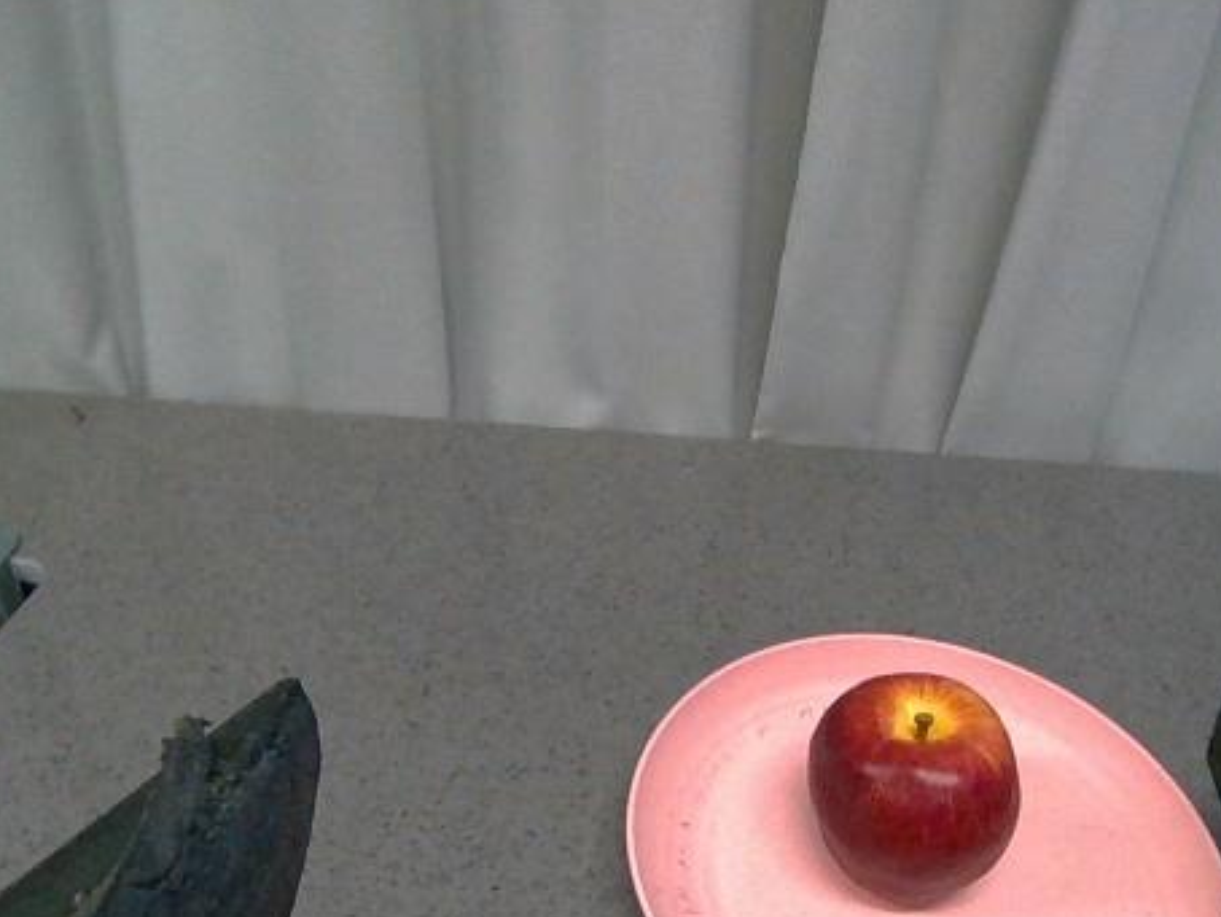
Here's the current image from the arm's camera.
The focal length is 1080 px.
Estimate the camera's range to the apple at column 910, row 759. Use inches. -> Approximately 14.8 in.
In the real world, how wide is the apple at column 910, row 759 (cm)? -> That'd be about 7.3 cm.
